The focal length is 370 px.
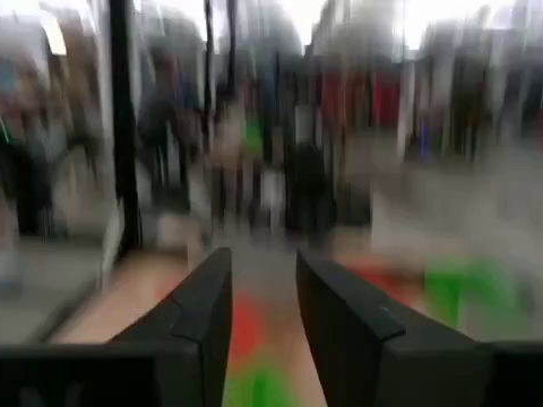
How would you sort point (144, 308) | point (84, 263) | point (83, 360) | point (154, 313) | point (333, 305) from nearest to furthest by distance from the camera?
point (83, 360) < point (154, 313) < point (333, 305) < point (144, 308) < point (84, 263)

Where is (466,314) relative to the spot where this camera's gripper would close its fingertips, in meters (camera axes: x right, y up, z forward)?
(0.303, -0.156, 0.489)

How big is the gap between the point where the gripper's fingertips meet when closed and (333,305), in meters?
0.030

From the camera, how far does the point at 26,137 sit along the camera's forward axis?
29.97 inches

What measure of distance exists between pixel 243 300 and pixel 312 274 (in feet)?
1.775

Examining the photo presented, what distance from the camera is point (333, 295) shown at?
0.084m

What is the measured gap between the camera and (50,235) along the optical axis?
822mm

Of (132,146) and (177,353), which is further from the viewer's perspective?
(132,146)

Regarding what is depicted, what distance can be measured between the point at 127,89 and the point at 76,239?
37.4 centimetres

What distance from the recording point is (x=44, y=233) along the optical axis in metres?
0.821

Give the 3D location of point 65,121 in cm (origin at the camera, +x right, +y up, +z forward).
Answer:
(-48.1, 19.1, 80.6)

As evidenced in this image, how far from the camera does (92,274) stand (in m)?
0.677

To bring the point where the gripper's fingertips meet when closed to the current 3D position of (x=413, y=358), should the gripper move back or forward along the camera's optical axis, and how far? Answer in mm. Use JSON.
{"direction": "back", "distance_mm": 54}

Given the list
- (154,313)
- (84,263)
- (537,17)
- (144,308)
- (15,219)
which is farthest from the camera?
(537,17)

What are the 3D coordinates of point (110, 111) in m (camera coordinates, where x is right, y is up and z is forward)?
(-0.321, 0.183, 0.697)

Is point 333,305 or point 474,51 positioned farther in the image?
point 474,51

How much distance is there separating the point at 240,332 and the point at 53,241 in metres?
0.533

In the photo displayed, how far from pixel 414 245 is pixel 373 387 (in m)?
0.805

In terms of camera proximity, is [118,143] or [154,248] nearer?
[118,143]

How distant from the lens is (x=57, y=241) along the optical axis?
80.1cm

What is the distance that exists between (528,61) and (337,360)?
4126 mm

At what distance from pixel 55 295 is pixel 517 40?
390.1 cm

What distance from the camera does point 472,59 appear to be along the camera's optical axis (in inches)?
128.39

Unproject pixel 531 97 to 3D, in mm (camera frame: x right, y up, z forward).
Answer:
(2311, 948, 3478)

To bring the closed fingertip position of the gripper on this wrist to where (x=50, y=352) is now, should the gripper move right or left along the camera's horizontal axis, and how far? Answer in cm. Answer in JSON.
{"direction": "left", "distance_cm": 2.1}

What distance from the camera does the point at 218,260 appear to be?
9.0 cm

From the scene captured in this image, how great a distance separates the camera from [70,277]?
65.8 centimetres
